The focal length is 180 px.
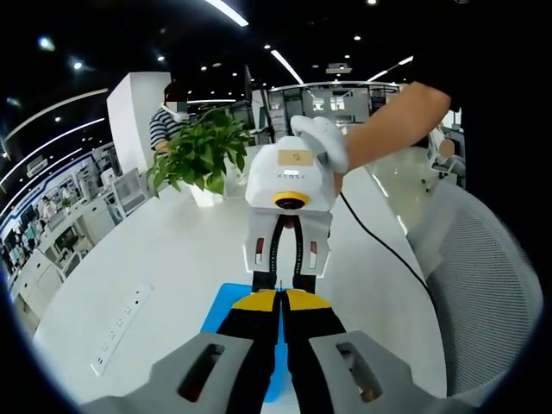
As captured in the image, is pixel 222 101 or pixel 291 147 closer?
pixel 291 147

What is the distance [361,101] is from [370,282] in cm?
634.8

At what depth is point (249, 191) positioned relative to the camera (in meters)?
0.142

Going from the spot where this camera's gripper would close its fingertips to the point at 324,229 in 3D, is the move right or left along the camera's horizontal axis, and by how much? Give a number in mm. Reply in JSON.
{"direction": "right", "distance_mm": 41}

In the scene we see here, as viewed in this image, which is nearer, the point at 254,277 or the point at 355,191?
the point at 254,277

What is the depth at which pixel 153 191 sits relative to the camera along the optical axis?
50.2 cm

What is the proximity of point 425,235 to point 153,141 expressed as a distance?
1.621m

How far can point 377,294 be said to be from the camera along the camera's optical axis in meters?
0.251

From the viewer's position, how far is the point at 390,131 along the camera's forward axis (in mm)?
200

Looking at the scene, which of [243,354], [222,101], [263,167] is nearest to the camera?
[243,354]

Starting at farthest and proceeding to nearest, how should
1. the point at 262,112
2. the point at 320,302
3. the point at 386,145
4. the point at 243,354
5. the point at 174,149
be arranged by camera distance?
the point at 262,112
the point at 174,149
the point at 386,145
the point at 320,302
the point at 243,354

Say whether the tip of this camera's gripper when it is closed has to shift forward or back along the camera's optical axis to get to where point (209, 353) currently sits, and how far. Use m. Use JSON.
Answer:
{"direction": "back", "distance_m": 0.071}

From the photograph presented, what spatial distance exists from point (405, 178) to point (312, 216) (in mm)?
3095

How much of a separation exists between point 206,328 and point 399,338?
0.281 m

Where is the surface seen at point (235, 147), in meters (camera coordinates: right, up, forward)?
(-0.142, 0.192, 0.551)

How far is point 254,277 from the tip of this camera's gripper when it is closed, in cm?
5.9

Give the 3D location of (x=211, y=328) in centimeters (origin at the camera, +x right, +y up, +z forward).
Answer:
(-9.9, -17.6, 21.0)

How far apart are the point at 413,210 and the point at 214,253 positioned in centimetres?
214.4

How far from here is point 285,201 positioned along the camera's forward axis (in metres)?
0.133

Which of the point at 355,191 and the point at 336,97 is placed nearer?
the point at 355,191

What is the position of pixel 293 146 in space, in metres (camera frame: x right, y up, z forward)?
(0.011, 0.047, 0.133)

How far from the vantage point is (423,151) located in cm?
364.2

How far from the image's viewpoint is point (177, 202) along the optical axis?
0.770 meters

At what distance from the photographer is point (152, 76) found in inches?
79.14

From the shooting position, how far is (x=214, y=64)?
120.09 inches

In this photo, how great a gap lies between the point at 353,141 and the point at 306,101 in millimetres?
6106

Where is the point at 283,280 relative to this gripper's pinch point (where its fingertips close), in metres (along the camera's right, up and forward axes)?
(0.004, -0.078, 0.207)
